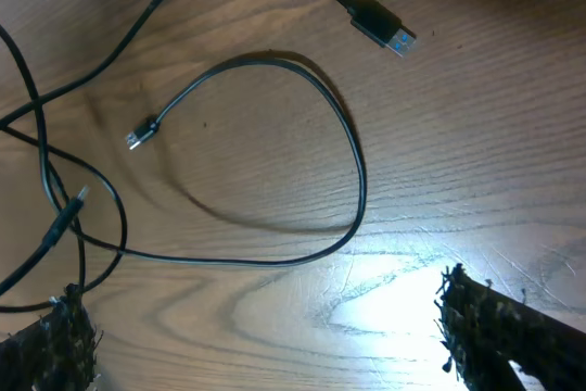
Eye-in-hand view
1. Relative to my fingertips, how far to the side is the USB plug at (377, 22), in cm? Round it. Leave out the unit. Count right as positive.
7
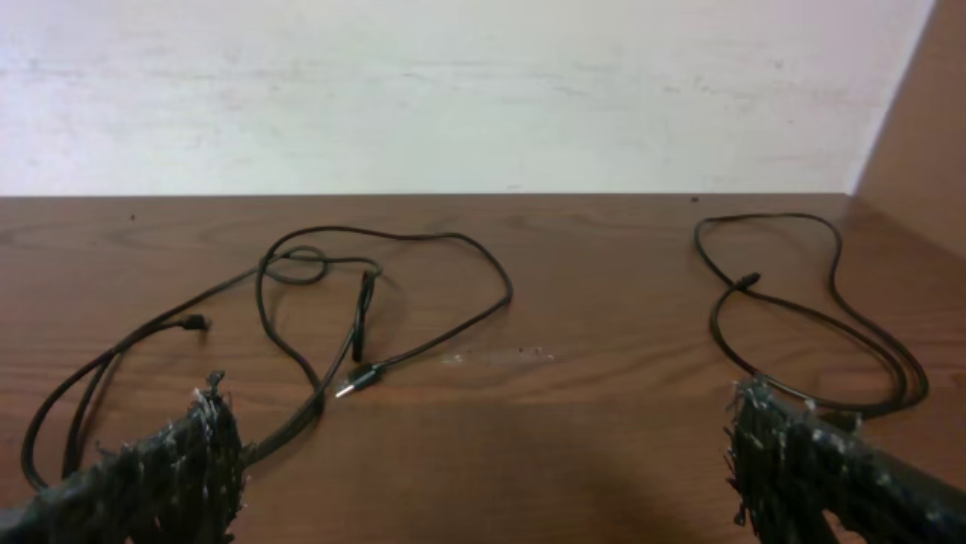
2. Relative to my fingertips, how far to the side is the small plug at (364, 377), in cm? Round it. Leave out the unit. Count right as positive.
-8
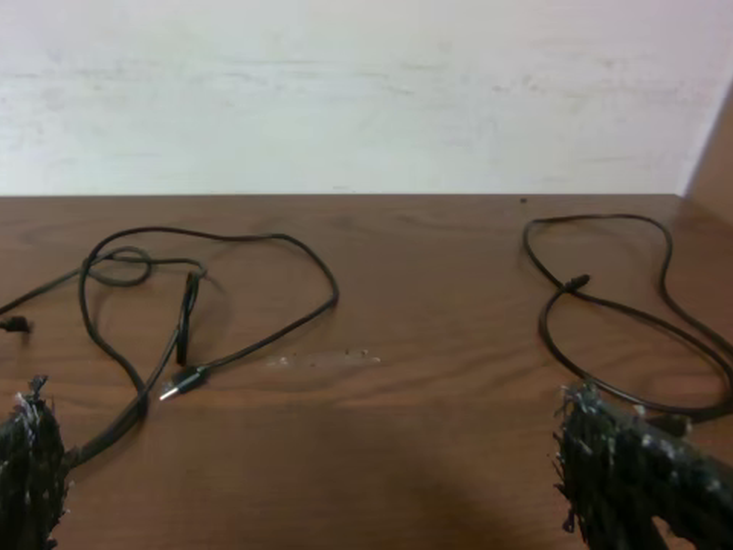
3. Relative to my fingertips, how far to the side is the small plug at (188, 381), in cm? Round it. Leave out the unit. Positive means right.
-8
